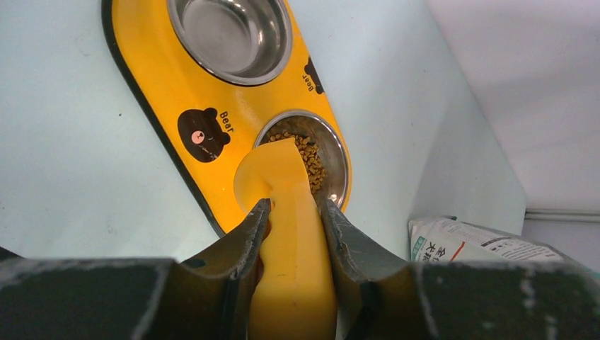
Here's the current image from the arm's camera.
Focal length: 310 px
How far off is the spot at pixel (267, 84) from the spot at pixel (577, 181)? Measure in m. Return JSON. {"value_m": 0.901}
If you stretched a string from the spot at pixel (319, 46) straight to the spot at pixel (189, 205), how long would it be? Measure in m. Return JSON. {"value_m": 0.281}
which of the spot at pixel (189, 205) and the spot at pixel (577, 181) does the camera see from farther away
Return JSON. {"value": "spot at pixel (577, 181)"}
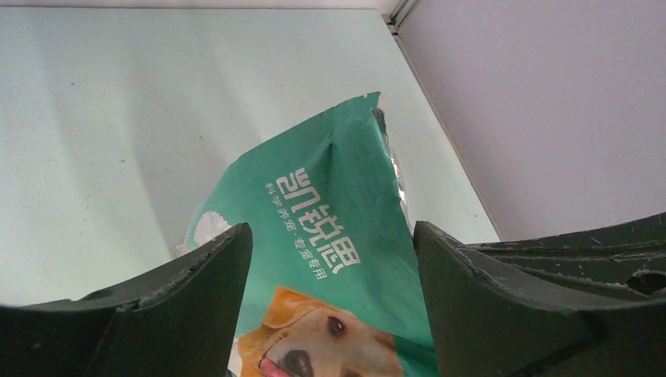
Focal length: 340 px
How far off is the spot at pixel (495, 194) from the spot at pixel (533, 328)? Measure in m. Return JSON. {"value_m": 0.725}
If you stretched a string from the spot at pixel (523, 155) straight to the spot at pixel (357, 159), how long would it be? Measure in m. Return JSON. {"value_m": 0.636}
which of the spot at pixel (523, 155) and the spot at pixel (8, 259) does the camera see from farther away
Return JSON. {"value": "spot at pixel (523, 155)"}
